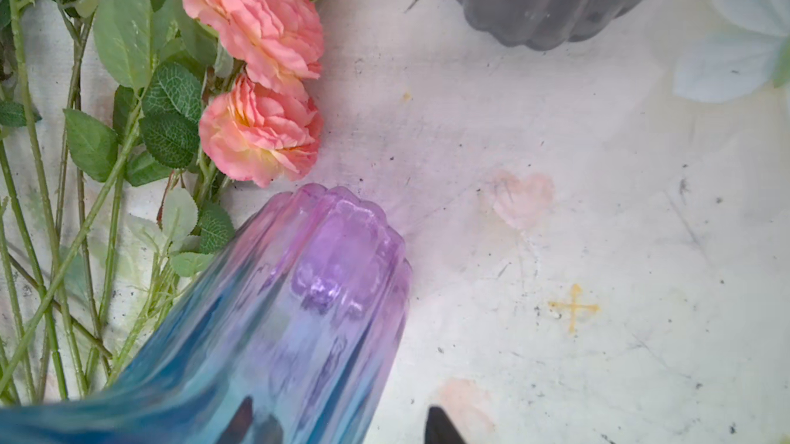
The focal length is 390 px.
Q1. Before approaching the pale blue paper butterfly at pixel (780, 51), how far must I move horizontally and vertically to be lined up in cm?
A1. 21.8 cm to the right, 6.3 cm up

Q2. Tell me the along-axis distance from the gripper's tips to the pale blue paper butterfly at pixel (780, 51). Give it in cm.
A2. 14.5 cm

